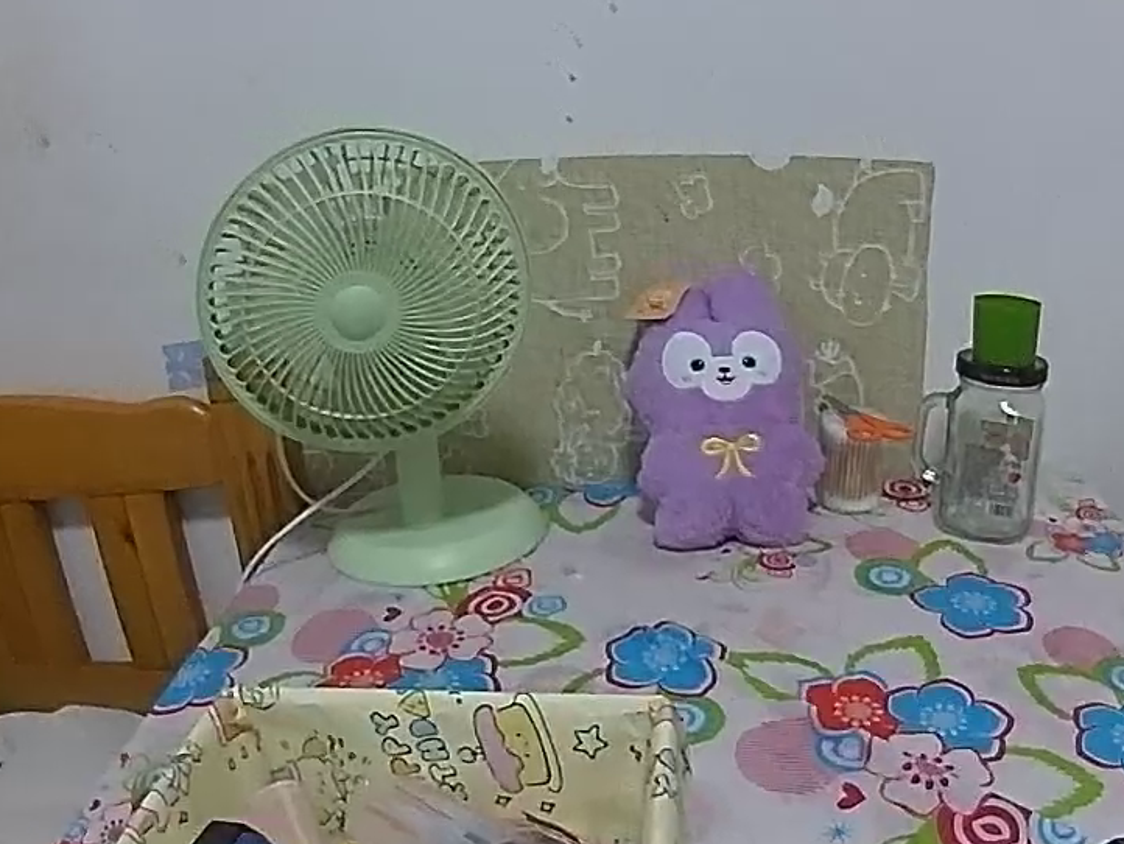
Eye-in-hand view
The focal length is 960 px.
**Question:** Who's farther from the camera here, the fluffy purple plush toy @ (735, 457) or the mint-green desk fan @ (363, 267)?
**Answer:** The fluffy purple plush toy is deeper.

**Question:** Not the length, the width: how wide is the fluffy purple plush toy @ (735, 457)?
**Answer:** Somewhere near 12 cm.

